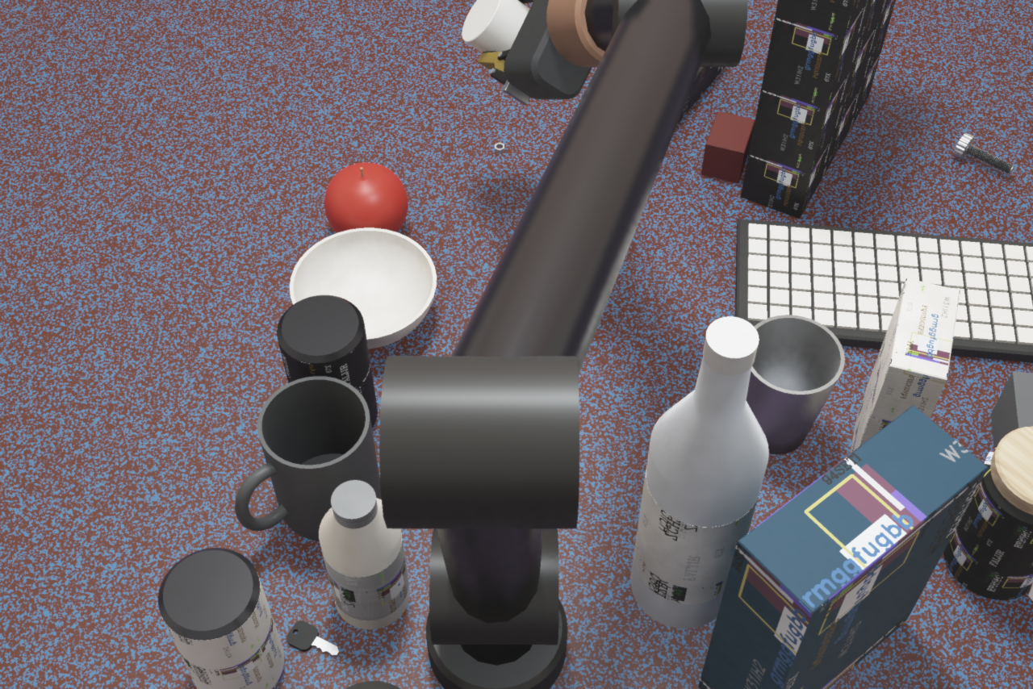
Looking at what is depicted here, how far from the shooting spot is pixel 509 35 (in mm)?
1071

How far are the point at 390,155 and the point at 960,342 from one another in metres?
0.555

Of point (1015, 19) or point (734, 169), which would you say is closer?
point (734, 169)

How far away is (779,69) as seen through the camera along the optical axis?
3.592 feet

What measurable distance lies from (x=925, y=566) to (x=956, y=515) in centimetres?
6.0

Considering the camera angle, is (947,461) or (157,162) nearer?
(947,461)

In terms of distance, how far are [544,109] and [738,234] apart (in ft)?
0.826

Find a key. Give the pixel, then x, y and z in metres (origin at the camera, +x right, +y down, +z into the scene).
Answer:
(309, 639), at (-0.151, 0.216, 0.949)

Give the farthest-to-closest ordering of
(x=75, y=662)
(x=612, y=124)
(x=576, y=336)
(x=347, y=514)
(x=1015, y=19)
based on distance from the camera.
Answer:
(x=1015, y=19)
(x=75, y=662)
(x=347, y=514)
(x=612, y=124)
(x=576, y=336)

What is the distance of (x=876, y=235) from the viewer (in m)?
1.173

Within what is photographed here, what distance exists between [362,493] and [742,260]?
0.456 meters

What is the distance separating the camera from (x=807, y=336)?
1.017 meters

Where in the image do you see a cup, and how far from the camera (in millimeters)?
[795, 368], 1045 millimeters

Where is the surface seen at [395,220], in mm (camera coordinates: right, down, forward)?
(-108, -110, 1154)

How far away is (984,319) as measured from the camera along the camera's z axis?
3.654 feet

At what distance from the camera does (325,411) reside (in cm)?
99.9

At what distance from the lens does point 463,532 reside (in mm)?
621

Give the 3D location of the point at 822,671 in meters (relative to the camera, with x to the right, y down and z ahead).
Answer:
(0.205, 0.219, 0.869)

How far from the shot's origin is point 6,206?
1.221 m
